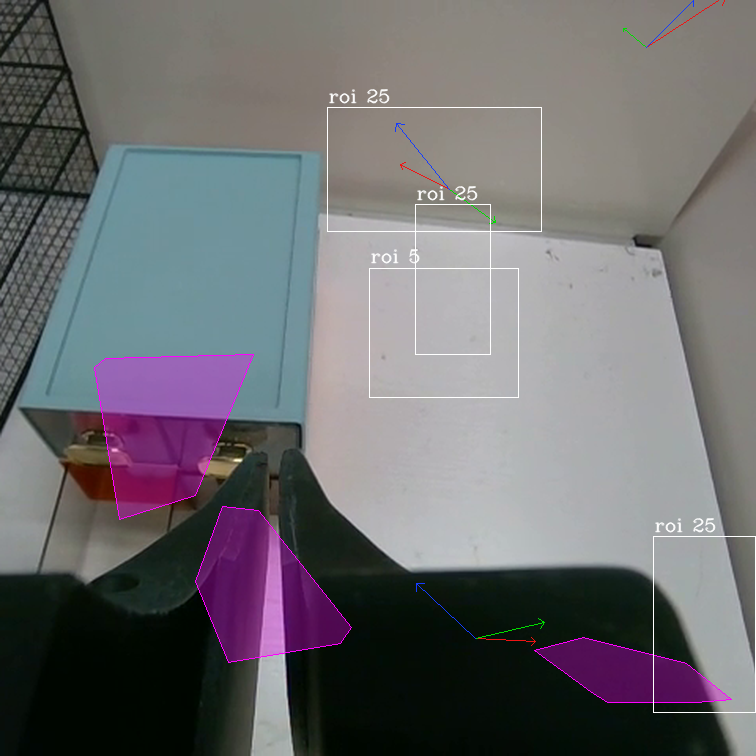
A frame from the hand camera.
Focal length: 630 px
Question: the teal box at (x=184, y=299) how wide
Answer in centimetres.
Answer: 16.1 cm

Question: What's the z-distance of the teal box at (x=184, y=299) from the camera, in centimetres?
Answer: 39.0 cm

